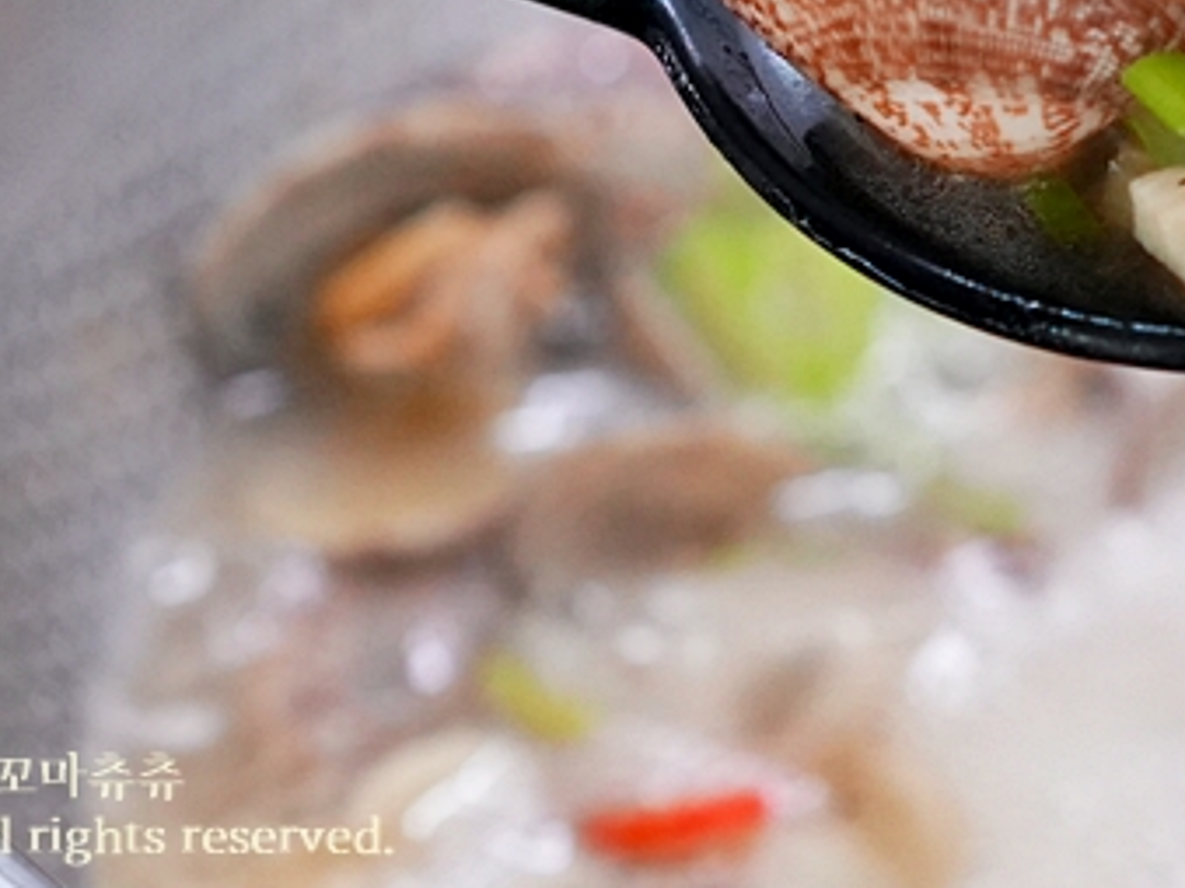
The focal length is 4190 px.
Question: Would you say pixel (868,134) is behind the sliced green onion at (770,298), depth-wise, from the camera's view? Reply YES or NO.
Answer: NO

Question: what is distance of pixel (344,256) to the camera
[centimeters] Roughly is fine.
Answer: Pixel (344,256) sits about 40 cm away.

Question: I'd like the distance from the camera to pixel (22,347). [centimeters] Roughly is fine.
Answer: About 37 cm from the camera.

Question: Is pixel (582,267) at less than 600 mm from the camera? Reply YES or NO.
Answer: YES

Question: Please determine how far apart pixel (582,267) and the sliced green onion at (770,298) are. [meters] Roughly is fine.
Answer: Just about 0.02 m.

